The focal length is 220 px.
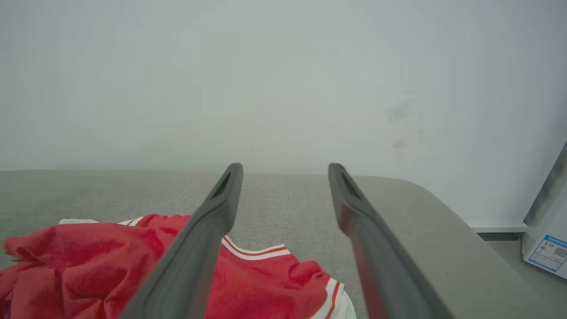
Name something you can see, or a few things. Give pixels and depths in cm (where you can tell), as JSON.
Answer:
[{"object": "garment", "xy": [110, 266], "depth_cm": 16.9}, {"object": "blue label", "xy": [549, 248]}]

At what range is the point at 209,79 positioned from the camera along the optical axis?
1.876 ft

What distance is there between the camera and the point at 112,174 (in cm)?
47.3

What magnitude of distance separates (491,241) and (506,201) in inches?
6.83

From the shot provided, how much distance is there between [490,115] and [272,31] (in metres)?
0.644

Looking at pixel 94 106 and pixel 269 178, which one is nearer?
pixel 269 178

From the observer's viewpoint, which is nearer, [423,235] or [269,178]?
[423,235]

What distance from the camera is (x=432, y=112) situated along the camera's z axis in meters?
0.584

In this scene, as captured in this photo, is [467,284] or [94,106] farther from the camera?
[94,106]

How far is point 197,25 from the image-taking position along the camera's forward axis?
52.3cm

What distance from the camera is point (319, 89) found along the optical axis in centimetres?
57.2

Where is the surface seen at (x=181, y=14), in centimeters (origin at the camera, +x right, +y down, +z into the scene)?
(-24.5, -34.9, 51.6)

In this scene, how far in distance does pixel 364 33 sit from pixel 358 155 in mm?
323

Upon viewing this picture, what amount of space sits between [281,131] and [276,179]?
20.2cm

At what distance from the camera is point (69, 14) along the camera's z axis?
519mm

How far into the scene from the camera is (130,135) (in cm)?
64.1

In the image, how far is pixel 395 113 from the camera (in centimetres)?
58.8

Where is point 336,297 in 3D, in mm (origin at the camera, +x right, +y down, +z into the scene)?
(56, 145, 218)
